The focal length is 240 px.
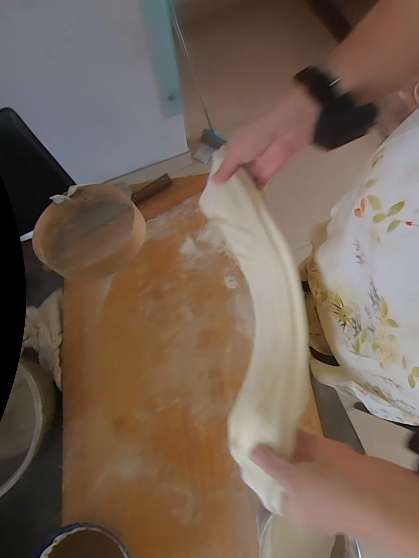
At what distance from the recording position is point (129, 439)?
1.658 feet

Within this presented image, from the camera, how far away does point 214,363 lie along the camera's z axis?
1.773ft

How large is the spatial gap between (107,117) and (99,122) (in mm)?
48

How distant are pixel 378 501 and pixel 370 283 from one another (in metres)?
0.19

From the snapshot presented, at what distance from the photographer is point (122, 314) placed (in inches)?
22.79

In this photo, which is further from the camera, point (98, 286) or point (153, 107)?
point (153, 107)

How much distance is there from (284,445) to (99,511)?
0.44m

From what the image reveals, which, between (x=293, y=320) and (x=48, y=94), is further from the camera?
(x=48, y=94)

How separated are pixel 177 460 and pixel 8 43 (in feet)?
4.27

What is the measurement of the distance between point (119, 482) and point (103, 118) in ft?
4.30

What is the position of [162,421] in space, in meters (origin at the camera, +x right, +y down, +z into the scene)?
(-0.098, 0.297, 0.511)

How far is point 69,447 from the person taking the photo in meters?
0.49

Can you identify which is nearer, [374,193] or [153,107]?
[374,193]

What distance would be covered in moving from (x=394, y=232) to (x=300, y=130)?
0.18m

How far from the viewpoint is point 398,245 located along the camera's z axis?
0.20 metres

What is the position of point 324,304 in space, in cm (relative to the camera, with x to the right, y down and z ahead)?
(16.3, 3.7, 34.6)

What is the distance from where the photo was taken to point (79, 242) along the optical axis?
587 mm

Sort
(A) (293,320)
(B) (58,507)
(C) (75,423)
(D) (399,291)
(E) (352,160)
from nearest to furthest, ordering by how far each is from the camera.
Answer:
1. (D) (399,291)
2. (A) (293,320)
3. (E) (352,160)
4. (C) (75,423)
5. (B) (58,507)

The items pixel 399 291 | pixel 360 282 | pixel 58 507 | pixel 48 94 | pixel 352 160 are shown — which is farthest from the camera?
pixel 48 94

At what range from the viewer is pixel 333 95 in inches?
11.11

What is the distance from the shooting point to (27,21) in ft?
2.41

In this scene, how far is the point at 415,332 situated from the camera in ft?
0.61

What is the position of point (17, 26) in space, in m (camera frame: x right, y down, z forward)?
(-0.585, -0.770, 0.747)
